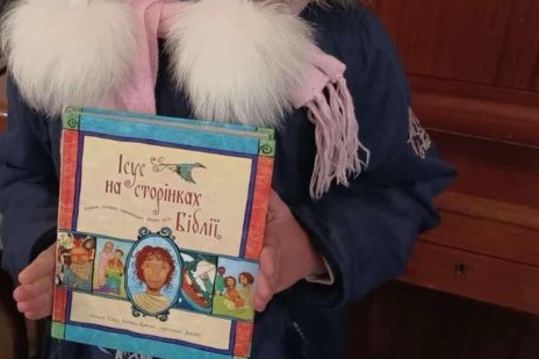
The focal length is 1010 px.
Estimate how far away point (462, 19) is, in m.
1.33
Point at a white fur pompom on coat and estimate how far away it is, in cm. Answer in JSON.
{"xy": [238, 57], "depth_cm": 91.5}
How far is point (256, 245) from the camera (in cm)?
92.6
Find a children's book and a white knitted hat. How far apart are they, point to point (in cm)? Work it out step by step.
Children's book: pixel (162, 235), depth ≈ 95.0 cm
White knitted hat: pixel (223, 15), depth ≈ 94.1 cm
Difference in the image plane ≈ 21.3 cm
Depth difference = 95.0 - 94.1 = 0.9 cm
Straight-line distance = √(difference in the image plane² + depth difference²) = √(21.3² + 0.9²) = 21.3 cm
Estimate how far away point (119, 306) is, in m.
0.98
